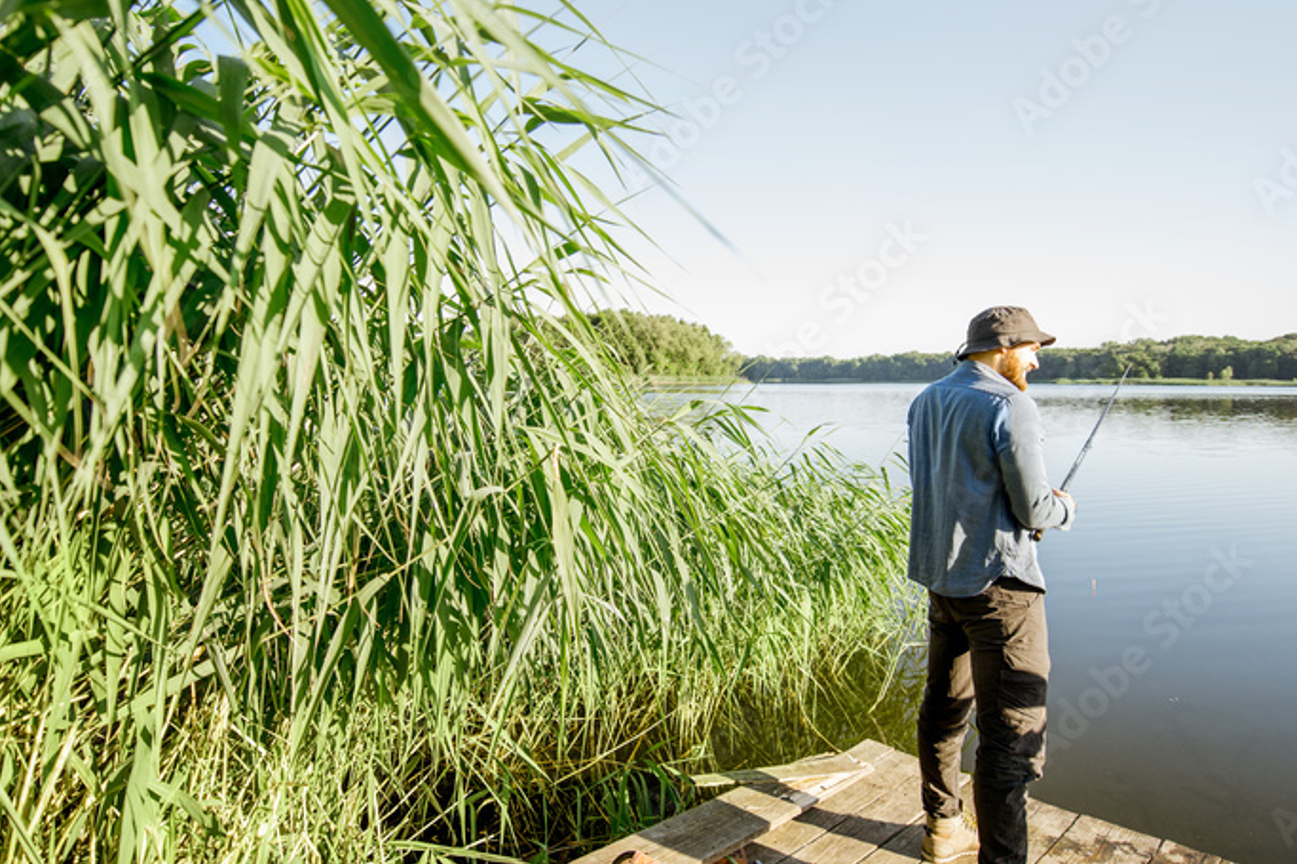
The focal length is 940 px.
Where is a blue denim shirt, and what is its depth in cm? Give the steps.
Location: (978, 485)
Edge pixels: (973, 361), (982, 591)
Size in the image = √((982 − 973)² + (591 − 361)²) = 230 px
Actual size ≈ 65.5 cm
Distance from the camera = focal length × actual size ÷ size in the image = 940 × 65.5 ÷ 230 = 267.7 cm
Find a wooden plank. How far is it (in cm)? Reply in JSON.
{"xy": [690, 836], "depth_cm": 276.7}
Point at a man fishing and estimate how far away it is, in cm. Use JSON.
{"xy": [986, 616], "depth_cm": 262.6}
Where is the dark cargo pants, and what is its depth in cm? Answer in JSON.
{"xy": [1007, 720], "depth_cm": 254.2}
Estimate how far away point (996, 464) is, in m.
2.677
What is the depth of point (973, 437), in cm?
270.7
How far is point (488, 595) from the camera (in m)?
2.019
